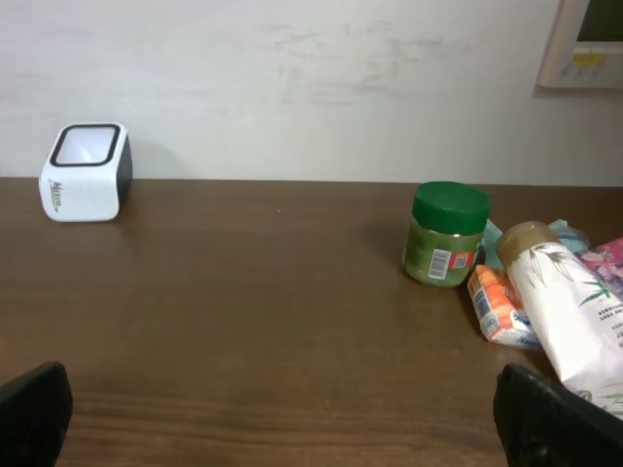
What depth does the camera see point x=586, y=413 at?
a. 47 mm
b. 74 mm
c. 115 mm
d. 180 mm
b

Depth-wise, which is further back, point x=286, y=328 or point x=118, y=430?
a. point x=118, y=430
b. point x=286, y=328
b

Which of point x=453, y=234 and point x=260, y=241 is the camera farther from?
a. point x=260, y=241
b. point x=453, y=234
a

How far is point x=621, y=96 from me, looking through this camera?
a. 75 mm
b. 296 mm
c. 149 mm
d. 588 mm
d

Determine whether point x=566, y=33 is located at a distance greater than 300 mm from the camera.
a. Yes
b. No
a

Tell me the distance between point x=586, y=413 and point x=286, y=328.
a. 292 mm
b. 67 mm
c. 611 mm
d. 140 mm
a

